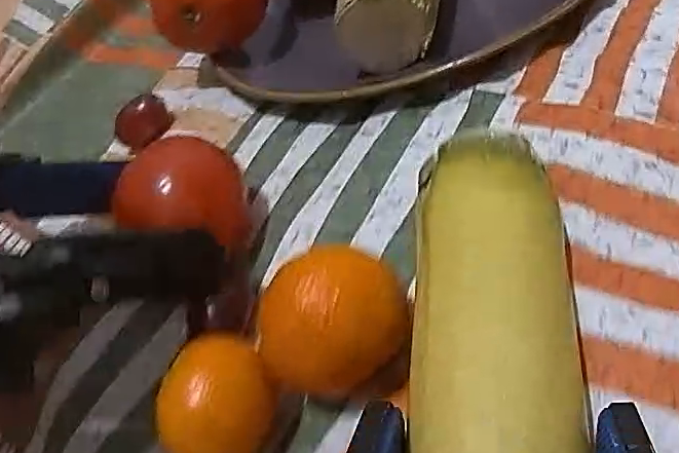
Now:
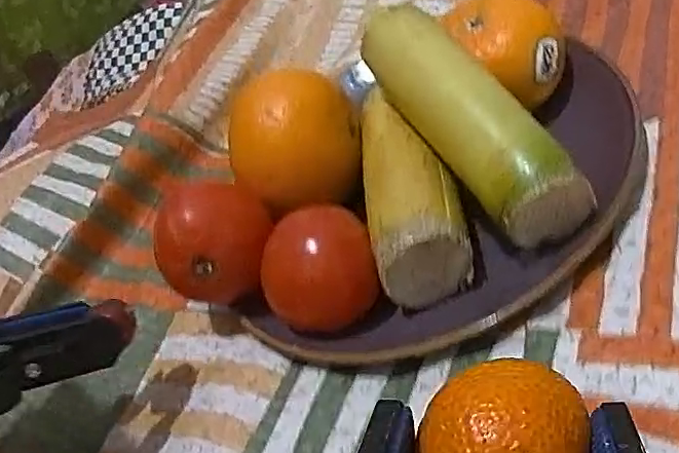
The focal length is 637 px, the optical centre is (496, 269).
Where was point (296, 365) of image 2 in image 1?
[257, 113]
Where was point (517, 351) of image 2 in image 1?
[460, 108]
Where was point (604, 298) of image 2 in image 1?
[557, 72]
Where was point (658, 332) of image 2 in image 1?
[603, 107]
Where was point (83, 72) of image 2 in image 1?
out of view
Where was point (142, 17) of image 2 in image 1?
out of view
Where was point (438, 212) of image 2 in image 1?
out of view
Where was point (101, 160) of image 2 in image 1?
out of view
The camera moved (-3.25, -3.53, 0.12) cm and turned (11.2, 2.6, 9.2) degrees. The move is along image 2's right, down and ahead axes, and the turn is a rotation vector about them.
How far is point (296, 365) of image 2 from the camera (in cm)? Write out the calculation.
Same point in image 1: (257, 113)
Lens distortion: too large to triangulate
Depth by eye ≈ 22.8 cm
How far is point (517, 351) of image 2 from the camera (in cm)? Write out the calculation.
Same point in image 1: (460, 108)
Lens distortion: small
With the camera's turn undone = (460, 108) rotated by (-11.2, -2.6, -9.2) degrees = (417, 245)
Shift in y = 245 - 351 = -106 px
Pixels from centre = 245 - 269 = -24 px
Depth = (focal length × move down - pixels from centre × move ahead) / shift = (637 × (-3.53) - (-24) × 0.12) / (-106) = (-2248.61 - (-2.88)) / (-106) = -2245.73 / (-106) = 21.2 cm
